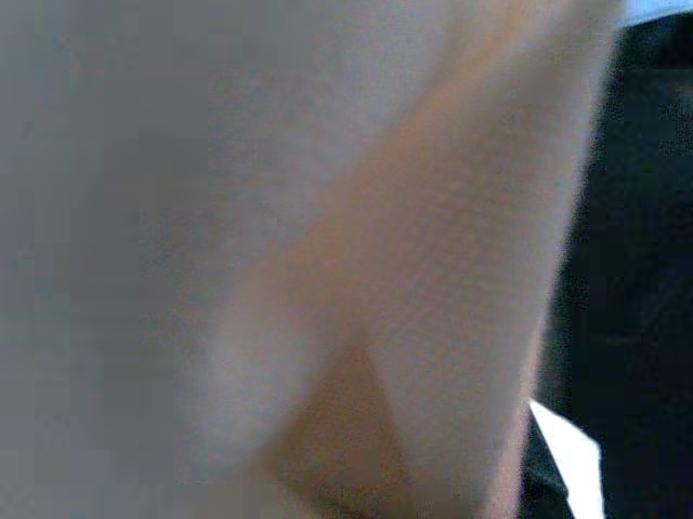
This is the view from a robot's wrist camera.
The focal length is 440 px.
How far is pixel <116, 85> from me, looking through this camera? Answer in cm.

3.9 cm

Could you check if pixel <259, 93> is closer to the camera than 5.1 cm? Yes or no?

yes

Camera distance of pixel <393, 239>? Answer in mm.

53 mm

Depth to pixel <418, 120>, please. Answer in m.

0.051 m

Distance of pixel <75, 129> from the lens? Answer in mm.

39 mm

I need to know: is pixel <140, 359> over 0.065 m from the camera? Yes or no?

no

